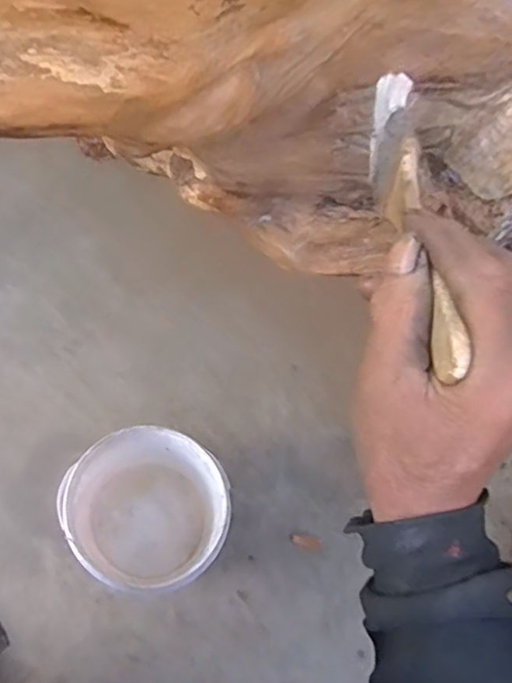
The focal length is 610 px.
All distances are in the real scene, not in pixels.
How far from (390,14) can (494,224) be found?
130 millimetres

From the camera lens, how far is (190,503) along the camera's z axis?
694 mm

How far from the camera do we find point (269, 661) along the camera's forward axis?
68.3 cm

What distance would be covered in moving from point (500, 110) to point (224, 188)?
17.7 centimetres

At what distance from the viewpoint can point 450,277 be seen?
0.26 meters

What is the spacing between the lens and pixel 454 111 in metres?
0.40

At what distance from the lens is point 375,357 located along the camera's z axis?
27.3cm

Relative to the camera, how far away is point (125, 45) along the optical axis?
0.852 ft

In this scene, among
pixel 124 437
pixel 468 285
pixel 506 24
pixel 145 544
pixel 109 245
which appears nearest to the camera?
pixel 468 285

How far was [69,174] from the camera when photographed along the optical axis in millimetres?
872

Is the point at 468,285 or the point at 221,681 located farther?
the point at 221,681

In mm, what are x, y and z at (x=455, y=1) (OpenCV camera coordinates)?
(101, -177, 356)

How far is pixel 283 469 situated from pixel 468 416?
1.698ft

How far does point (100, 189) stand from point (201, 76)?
0.59 m

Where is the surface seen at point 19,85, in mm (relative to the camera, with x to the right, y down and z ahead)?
(-95, -101, 237)

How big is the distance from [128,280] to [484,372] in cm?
62.4

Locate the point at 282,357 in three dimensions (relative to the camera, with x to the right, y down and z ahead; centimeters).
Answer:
(2.9, 2.5, 79.7)

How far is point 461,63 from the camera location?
379 mm

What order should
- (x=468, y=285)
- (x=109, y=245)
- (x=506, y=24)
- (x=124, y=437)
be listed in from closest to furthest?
(x=468, y=285) < (x=506, y=24) < (x=124, y=437) < (x=109, y=245)

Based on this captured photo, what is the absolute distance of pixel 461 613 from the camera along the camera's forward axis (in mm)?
274

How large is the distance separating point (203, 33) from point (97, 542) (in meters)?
0.55

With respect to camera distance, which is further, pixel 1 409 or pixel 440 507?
pixel 1 409

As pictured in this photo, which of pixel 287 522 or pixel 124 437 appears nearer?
pixel 124 437
